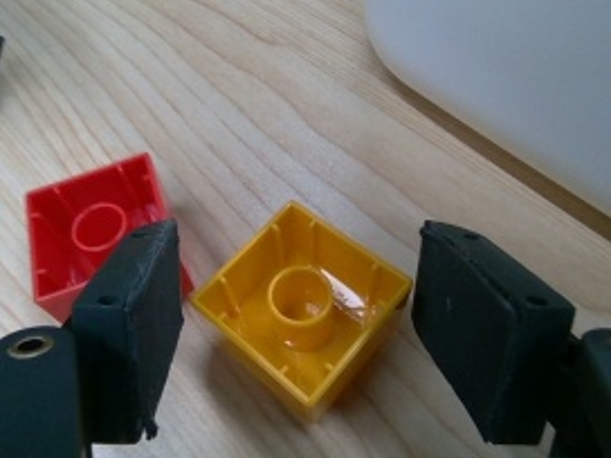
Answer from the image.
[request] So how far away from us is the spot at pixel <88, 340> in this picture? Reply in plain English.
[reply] Depth: 6.5 centimeters.
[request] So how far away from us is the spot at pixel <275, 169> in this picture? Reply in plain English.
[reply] Depth: 14.1 centimeters.
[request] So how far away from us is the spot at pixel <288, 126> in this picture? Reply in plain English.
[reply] Depth: 15.0 centimeters.
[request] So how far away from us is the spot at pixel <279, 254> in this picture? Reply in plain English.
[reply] Depth: 10.1 centimeters.
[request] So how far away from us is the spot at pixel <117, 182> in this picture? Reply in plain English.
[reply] Depth: 11.8 centimeters.
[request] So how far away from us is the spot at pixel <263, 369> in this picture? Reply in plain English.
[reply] Depth: 8.3 centimeters.
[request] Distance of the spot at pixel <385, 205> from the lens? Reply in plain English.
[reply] I'd say 13.3 centimeters.
